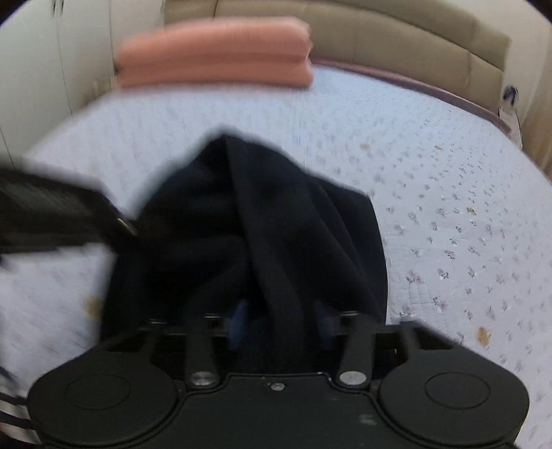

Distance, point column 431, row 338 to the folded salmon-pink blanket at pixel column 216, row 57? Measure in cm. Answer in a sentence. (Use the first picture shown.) The estimated distance from the folded salmon-pink blanket at pixel column 216, row 57 to point column 431, row 338 is 77.3 centimeters.
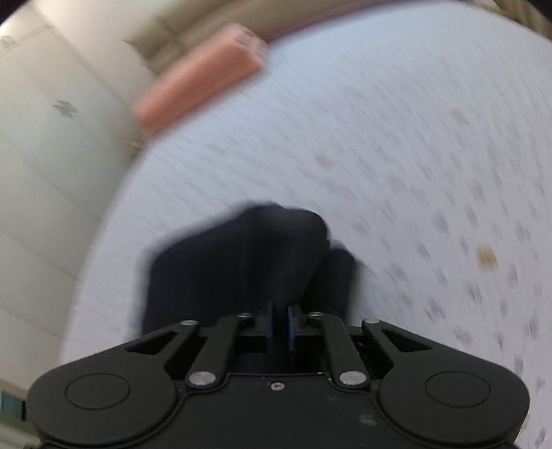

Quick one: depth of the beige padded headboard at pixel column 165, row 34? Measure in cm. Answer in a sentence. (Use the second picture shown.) The z-distance from the camera to the beige padded headboard at pixel column 165, row 34 is 107.5 centimeters.
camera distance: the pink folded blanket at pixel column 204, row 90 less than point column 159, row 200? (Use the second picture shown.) no
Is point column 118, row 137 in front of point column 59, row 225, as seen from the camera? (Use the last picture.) no
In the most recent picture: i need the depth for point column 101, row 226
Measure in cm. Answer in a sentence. The distance between the lens and point column 101, row 226 is 139.0 centimeters.
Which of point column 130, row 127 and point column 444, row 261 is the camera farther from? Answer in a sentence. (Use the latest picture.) When point column 130, row 127 and point column 444, row 261 are compared by camera distance, the farther is point column 130, row 127.
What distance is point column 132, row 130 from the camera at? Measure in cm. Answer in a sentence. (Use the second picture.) The depth of point column 132, row 130 is 171.5 centimeters.
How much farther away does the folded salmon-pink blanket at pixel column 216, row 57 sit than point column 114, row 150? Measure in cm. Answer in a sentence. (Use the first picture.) The folded salmon-pink blanket at pixel column 216, row 57 is farther from the camera than point column 114, row 150 by 20.2 centimeters.
